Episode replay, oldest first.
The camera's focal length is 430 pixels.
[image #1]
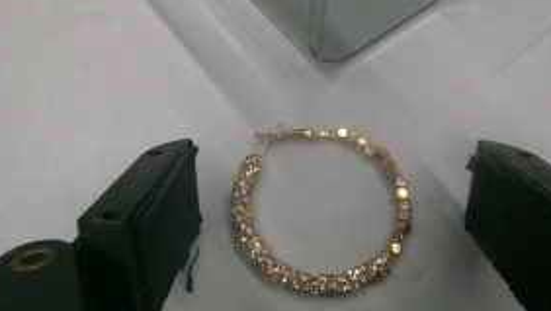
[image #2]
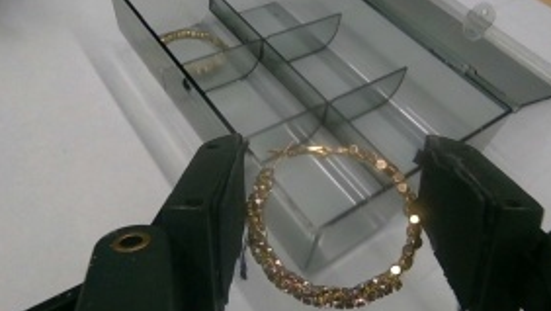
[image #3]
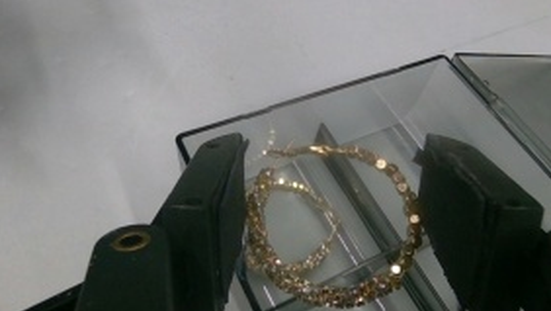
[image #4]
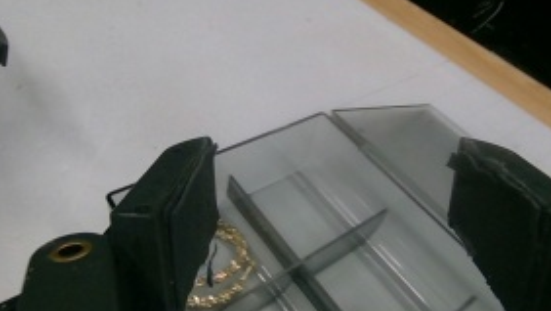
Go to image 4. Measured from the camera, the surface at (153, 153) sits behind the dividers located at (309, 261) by 64 millimeters.
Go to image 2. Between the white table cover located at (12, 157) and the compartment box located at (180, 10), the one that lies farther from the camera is the compartment box.
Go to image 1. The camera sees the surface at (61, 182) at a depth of 111 millimeters.
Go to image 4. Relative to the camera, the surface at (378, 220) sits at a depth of 217 millimeters.
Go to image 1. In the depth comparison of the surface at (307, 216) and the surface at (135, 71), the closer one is the surface at (307, 216).
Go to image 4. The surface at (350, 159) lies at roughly 231 millimeters from the camera.
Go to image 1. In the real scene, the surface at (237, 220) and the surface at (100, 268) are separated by 43 millimeters, point to point.
